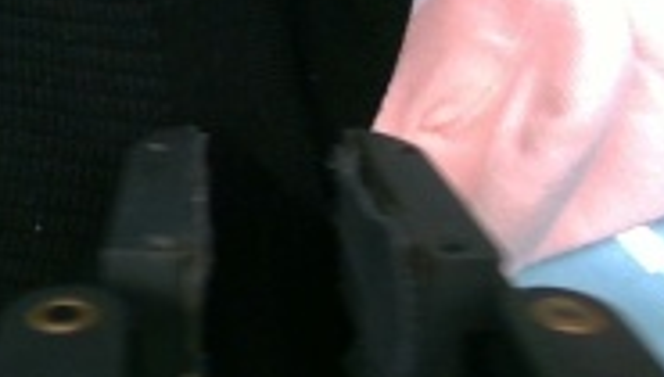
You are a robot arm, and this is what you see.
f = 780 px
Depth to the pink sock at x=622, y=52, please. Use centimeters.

13.8

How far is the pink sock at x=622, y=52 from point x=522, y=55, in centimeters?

1.7

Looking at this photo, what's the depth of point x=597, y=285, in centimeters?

15.5

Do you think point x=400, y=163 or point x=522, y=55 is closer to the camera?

point x=400, y=163

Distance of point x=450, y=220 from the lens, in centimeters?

8.4

